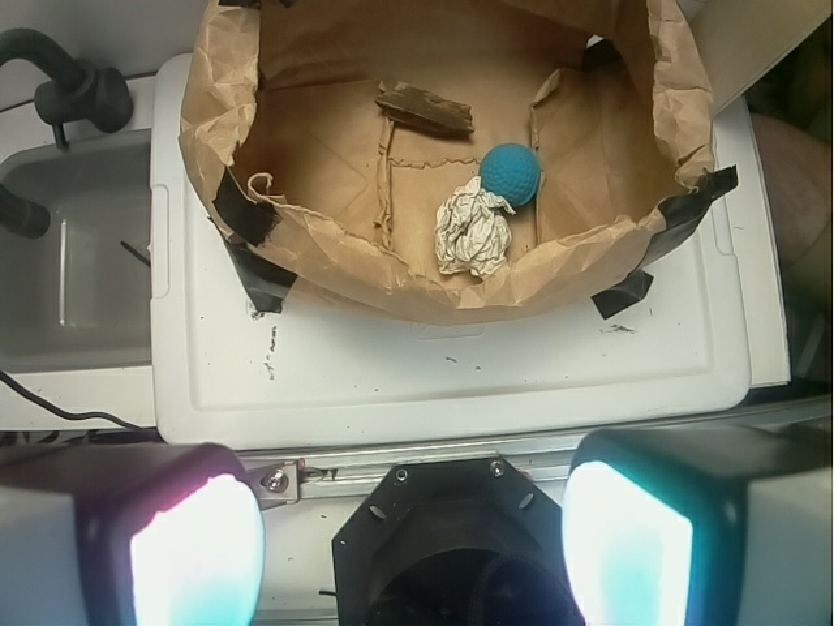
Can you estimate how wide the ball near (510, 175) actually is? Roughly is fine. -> 38 millimetres
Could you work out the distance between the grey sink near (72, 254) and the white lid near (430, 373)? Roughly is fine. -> 289 millimetres
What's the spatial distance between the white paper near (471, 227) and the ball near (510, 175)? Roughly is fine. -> 40 millimetres
